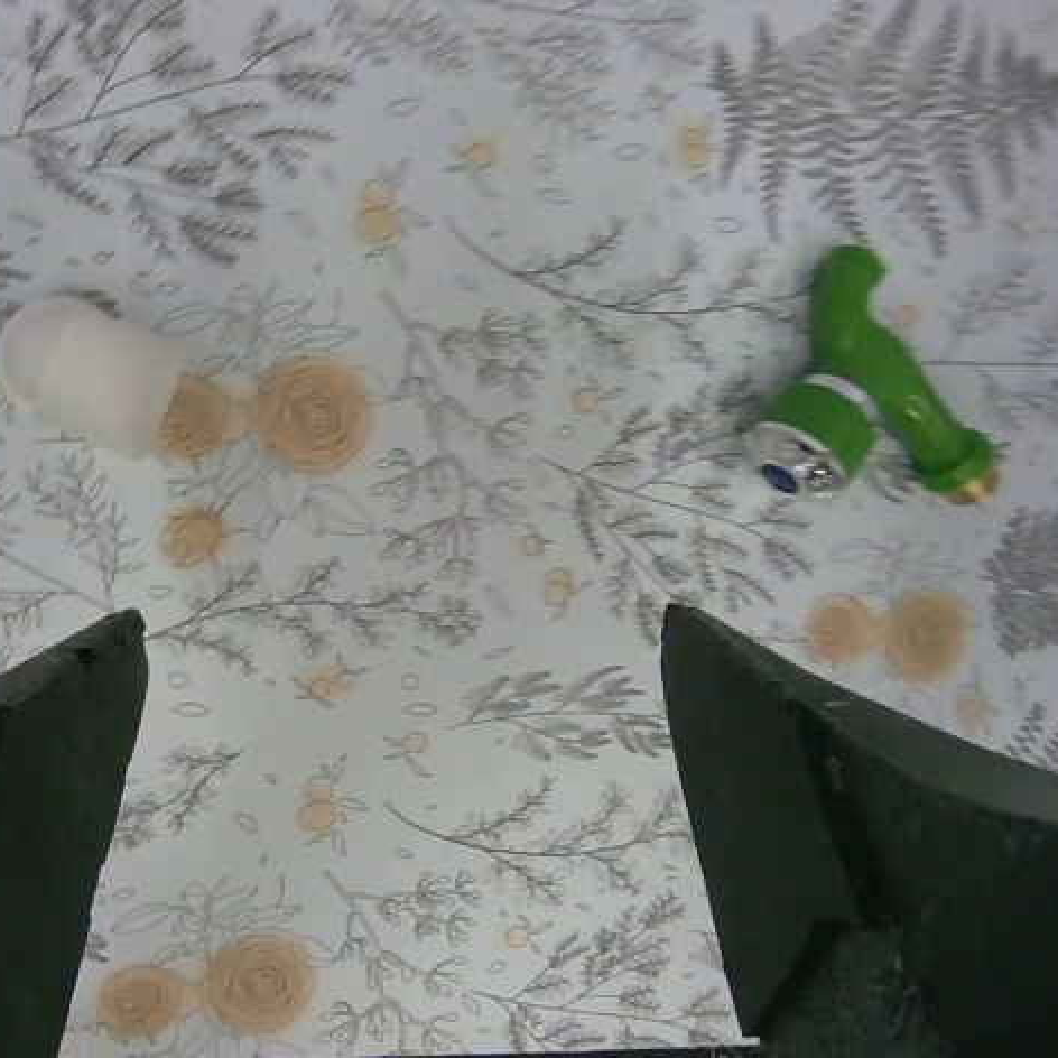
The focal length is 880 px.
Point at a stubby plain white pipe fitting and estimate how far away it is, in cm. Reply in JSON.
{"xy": [84, 373], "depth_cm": 22.0}
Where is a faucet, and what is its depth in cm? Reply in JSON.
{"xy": [812, 440], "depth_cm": 29.0}
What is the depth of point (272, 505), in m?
0.290
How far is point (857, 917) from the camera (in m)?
0.084
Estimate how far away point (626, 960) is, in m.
0.341
